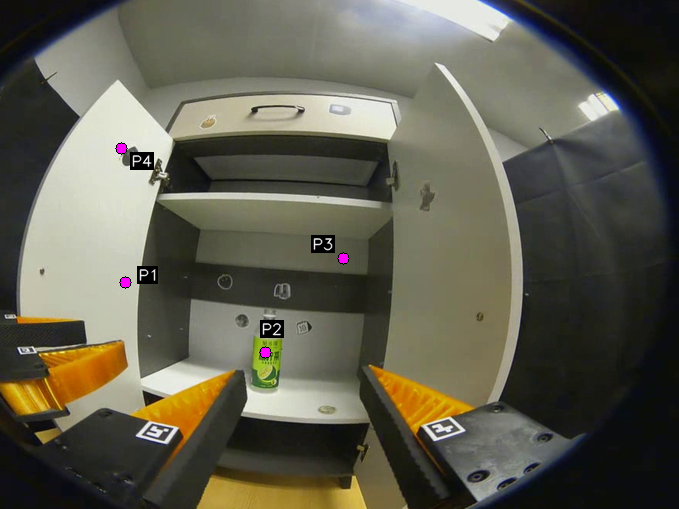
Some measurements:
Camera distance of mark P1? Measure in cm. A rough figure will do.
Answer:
30
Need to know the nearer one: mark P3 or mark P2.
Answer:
mark P2
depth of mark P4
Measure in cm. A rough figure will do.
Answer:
24
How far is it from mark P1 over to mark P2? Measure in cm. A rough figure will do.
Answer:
31
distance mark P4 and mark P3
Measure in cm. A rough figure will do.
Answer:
57
